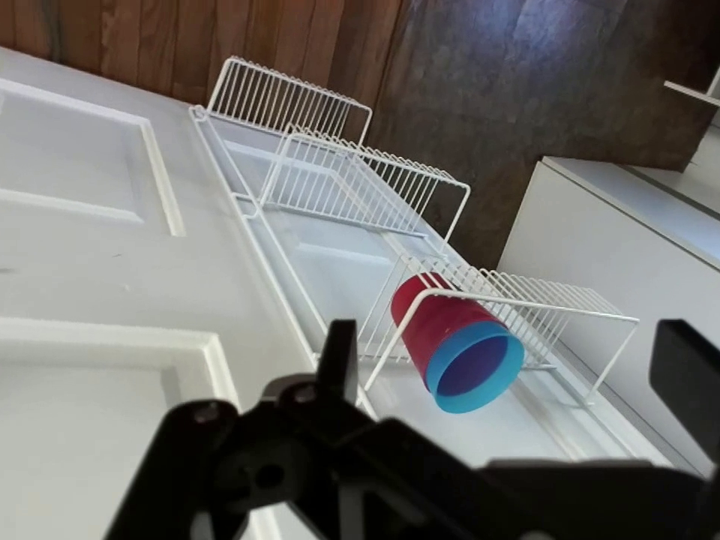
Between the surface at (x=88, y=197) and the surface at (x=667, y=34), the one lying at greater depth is the surface at (x=667, y=34).
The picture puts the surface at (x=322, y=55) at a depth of 114 cm.
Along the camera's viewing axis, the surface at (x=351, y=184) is 101 cm out.
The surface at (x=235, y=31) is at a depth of 106 cm.
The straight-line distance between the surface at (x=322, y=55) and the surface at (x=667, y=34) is 94 cm.
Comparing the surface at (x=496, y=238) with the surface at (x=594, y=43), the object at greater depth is the surface at (x=496, y=238).
